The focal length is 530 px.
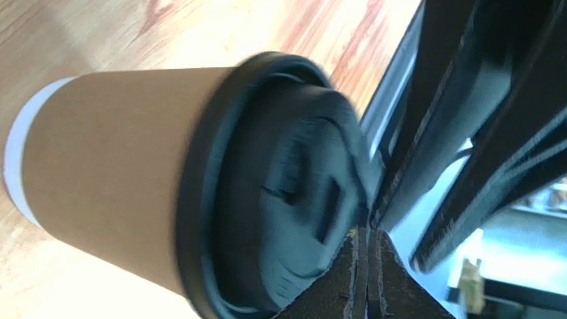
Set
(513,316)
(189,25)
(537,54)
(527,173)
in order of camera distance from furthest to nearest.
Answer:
1. (513,316)
2. (189,25)
3. (527,173)
4. (537,54)

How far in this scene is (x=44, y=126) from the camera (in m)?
0.18

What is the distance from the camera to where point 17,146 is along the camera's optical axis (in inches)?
7.46

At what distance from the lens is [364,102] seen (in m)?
0.46

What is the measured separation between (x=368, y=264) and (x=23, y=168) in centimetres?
12.7

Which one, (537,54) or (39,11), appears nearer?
(537,54)

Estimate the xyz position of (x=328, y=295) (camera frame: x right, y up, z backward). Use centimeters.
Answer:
(0.9, -2.5, -9.6)

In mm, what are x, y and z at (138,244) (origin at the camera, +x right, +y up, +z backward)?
(-39, -23, -151)

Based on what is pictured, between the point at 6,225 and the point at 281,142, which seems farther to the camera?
the point at 6,225

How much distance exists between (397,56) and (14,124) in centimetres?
39.1

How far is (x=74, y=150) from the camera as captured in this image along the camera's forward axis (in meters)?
0.17

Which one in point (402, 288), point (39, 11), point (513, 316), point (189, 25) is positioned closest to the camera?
point (402, 288)

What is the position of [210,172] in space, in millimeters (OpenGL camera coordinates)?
(-17, -3, -135)

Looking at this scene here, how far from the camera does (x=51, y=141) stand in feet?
0.58

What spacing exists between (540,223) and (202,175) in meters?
4.77

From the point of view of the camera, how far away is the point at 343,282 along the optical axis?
10.2 cm

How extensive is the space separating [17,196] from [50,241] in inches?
1.04

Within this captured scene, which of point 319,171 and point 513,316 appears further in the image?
point 513,316

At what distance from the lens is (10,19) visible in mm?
187

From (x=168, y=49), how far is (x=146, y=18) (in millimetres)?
18

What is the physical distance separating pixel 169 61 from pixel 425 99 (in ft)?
0.47

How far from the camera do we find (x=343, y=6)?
15.55 inches

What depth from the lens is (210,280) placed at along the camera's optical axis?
13.9 centimetres
